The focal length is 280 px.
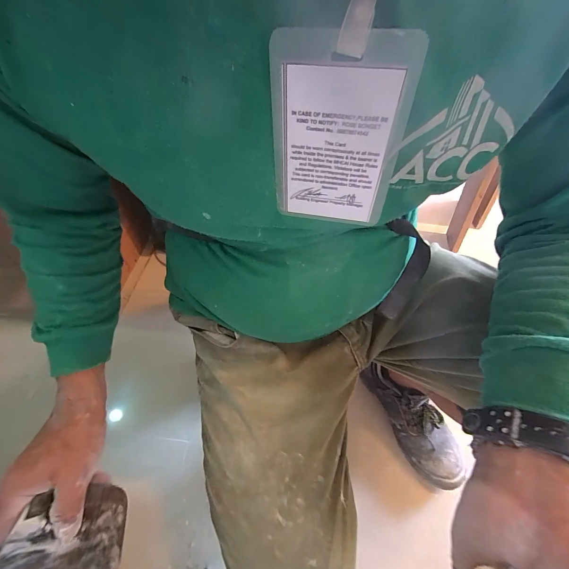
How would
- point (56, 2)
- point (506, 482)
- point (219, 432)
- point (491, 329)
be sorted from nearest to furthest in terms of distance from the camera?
point (56, 2) < point (506, 482) < point (491, 329) < point (219, 432)

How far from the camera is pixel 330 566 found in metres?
0.306

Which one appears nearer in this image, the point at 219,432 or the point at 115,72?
the point at 115,72

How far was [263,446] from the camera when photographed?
323mm

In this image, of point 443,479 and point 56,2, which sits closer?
point 56,2

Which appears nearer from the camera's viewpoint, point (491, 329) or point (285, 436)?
point (491, 329)

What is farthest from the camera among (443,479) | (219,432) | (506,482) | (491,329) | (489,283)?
(443,479)

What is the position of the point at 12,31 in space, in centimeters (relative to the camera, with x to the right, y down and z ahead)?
(-12.0, -11.1, 12.4)

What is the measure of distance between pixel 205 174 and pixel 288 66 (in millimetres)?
71

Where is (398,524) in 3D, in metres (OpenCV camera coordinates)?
(0.212, 0.448, 0.527)

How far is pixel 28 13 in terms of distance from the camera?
0.121m

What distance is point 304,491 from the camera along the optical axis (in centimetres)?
31.4

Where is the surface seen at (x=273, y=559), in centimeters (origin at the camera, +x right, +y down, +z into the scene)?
(-1.2, 29.1, 29.9)

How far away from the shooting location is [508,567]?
0.147 meters

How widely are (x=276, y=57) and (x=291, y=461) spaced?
1.182 ft

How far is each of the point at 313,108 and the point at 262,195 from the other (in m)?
0.060

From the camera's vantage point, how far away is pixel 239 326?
32.0 centimetres

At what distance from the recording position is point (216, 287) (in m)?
0.303

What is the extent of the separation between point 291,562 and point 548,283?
36.3 centimetres

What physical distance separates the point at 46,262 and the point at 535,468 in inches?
17.27

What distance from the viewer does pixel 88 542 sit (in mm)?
303

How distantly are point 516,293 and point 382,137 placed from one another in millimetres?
193

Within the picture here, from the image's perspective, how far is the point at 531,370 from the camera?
189mm
